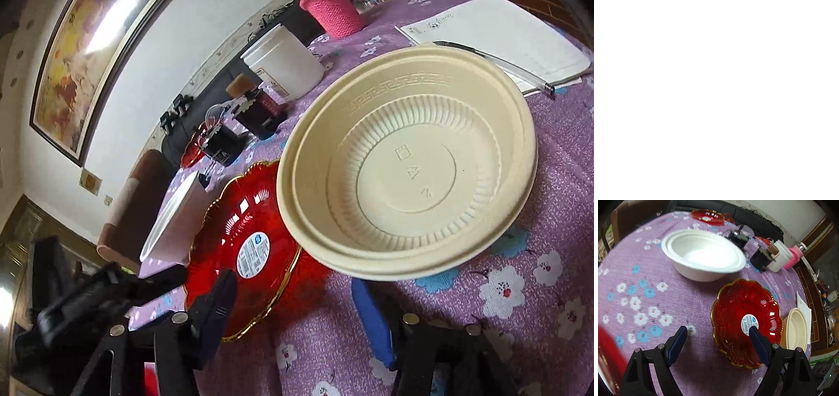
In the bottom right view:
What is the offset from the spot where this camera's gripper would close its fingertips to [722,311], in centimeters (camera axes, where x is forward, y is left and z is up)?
(1.0, -0.6, 1.9)

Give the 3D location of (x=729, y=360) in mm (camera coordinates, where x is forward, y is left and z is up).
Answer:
(105, -15, -77)

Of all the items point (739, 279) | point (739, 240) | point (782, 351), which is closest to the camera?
point (782, 351)

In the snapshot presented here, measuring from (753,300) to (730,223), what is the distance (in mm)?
434

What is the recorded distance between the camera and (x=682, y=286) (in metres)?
0.149

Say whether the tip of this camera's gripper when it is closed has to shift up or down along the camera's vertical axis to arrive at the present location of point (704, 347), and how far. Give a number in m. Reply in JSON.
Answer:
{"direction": "down", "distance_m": 0.034}

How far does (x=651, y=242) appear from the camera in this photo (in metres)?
0.157

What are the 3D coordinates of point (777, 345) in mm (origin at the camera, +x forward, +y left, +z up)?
(70, -58, -43)

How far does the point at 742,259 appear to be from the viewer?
148 mm

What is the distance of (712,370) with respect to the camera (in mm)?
113

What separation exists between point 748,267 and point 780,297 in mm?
133

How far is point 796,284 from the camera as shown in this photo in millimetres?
361

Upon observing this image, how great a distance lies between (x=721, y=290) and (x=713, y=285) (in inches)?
1.42

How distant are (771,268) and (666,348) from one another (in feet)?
1.177

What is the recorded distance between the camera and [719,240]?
0.173 meters

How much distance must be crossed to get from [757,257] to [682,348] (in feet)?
0.924

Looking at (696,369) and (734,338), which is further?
(734,338)

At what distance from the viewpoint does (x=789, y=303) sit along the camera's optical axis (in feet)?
0.840

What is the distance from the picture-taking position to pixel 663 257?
0.156 meters

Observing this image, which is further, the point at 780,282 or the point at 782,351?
the point at 780,282

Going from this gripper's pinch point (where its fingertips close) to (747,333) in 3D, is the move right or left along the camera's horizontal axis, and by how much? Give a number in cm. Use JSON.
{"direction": "right", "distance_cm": 5.4}

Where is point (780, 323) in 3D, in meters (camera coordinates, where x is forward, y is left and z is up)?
(0.165, -0.137, -0.048)

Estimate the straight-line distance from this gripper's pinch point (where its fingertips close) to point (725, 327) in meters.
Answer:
0.017

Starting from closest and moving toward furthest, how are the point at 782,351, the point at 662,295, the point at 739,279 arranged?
the point at 782,351, the point at 662,295, the point at 739,279

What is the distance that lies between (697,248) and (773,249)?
0.670 ft

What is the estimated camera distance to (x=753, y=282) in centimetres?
17.3

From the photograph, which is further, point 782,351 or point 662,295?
point 662,295
